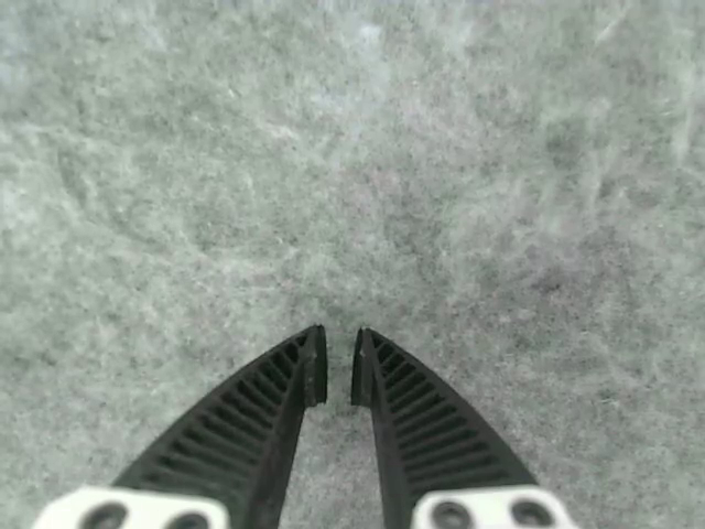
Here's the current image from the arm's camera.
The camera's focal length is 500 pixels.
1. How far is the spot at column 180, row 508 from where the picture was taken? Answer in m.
0.071 m
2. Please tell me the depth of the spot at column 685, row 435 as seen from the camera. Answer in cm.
14.1 cm
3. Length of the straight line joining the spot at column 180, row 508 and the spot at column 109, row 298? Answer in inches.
2.7 in
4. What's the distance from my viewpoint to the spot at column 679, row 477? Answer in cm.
14.2 cm
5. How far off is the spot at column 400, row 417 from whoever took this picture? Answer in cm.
9.5 cm
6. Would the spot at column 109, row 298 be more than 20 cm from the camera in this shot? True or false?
false
